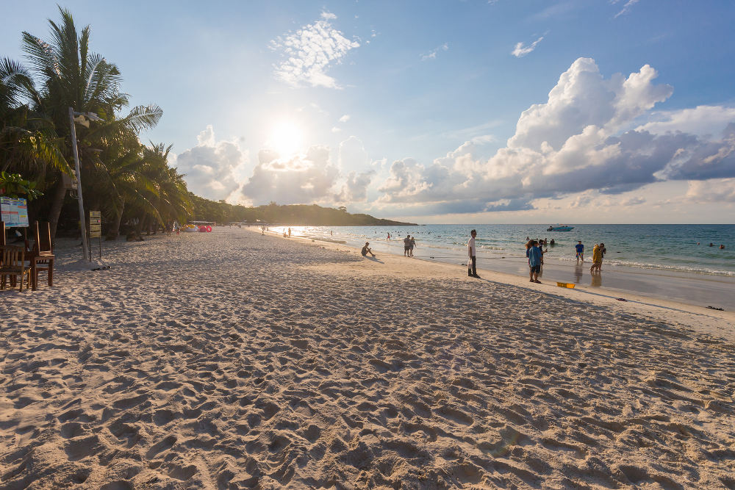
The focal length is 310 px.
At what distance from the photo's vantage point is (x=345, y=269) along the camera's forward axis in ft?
44.8

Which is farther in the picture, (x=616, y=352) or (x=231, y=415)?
(x=616, y=352)

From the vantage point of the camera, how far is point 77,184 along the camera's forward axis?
10844 mm

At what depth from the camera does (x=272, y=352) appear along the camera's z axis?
4562mm

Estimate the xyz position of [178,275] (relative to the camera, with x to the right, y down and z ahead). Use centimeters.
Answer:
(-633, 103, 1043)

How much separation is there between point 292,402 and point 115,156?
20.6 metres

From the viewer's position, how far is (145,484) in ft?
7.15

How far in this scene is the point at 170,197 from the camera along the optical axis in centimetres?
3306

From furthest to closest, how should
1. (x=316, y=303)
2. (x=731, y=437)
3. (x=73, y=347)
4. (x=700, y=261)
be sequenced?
(x=700, y=261), (x=316, y=303), (x=73, y=347), (x=731, y=437)

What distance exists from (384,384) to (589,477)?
6.69ft

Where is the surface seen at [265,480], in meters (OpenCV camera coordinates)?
(-0.74, 1.71, 2.27)

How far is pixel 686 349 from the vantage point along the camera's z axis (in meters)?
5.31

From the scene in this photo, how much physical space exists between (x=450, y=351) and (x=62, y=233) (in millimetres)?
33941

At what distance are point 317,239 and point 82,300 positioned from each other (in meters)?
36.3

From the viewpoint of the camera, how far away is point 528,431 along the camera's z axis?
2967mm

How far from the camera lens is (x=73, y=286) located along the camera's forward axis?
26.8ft

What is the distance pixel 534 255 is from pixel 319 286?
8242mm

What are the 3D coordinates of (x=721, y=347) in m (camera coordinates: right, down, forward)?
(6.23, 1.80, 5.49)

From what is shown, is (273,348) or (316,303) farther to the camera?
(316,303)

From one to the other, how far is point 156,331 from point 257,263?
957cm

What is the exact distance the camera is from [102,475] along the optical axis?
2234 millimetres

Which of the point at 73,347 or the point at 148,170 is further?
the point at 148,170

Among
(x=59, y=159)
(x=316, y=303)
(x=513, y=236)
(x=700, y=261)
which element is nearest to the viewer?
(x=316, y=303)
